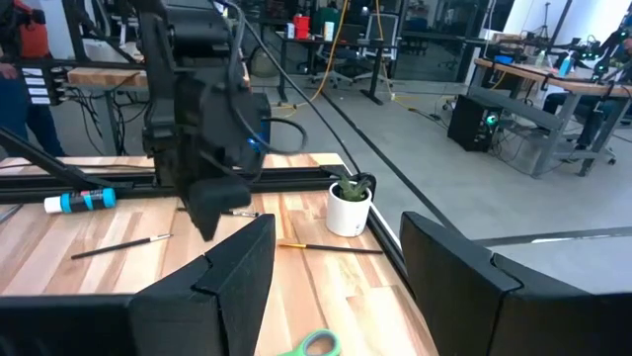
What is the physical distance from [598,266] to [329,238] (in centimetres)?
217.7

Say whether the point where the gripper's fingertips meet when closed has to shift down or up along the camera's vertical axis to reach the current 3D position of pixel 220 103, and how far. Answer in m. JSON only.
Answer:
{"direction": "up", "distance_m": 0.086}

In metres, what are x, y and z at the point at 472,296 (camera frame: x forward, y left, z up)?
(0.068, -0.034, -0.026)

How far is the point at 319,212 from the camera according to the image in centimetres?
63.3

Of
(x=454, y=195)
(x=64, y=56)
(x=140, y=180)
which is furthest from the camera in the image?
(x=454, y=195)

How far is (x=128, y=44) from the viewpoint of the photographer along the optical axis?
1.728 meters

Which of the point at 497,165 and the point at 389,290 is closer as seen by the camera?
the point at 389,290

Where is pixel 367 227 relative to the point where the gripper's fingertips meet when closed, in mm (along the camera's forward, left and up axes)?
(492, -89, -80)

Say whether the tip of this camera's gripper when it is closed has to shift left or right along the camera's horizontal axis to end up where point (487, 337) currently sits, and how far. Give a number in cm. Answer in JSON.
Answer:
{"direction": "right", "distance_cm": 2.4}

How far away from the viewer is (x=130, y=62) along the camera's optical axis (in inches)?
59.73

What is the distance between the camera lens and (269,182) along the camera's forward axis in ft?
2.242

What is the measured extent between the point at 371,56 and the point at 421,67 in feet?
3.579

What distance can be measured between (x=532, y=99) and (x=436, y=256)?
3.952 meters

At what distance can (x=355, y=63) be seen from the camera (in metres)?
4.821

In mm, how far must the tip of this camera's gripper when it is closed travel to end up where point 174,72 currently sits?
287

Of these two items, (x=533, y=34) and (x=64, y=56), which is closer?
(x=64, y=56)

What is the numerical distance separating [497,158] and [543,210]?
90.9 cm

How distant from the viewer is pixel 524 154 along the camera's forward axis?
10.462 feet

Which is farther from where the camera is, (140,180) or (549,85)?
(549,85)

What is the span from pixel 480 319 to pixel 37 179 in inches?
30.51

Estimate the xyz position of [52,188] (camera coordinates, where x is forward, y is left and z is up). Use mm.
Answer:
(583, 481, -24)

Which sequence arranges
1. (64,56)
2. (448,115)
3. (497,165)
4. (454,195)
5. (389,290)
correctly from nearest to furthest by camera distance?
(389,290), (64,56), (454,195), (497,165), (448,115)

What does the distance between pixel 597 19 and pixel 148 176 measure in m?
4.649

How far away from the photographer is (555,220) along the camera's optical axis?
230.8 centimetres

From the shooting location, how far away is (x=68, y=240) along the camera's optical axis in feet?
1.625

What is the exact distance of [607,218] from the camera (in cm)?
238.9

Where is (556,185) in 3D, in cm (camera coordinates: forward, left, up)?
(280.3, -213.6, -9.1)
